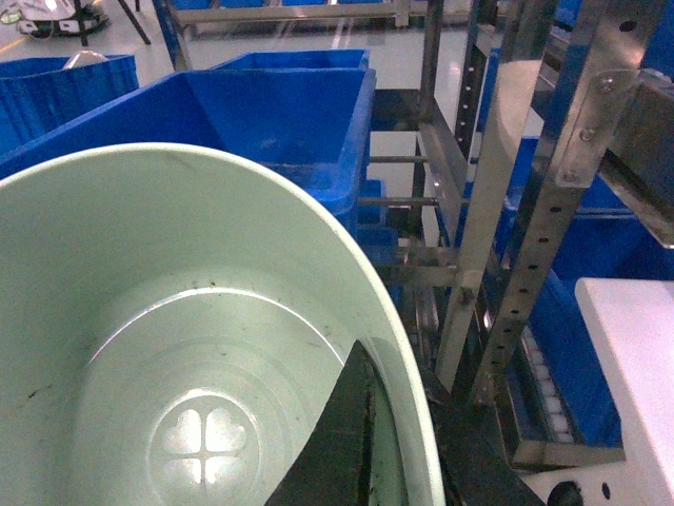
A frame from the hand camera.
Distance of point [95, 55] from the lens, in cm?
107.3 cm.
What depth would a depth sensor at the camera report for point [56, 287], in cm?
10.5 cm.
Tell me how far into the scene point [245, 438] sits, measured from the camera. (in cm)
10.7 cm.
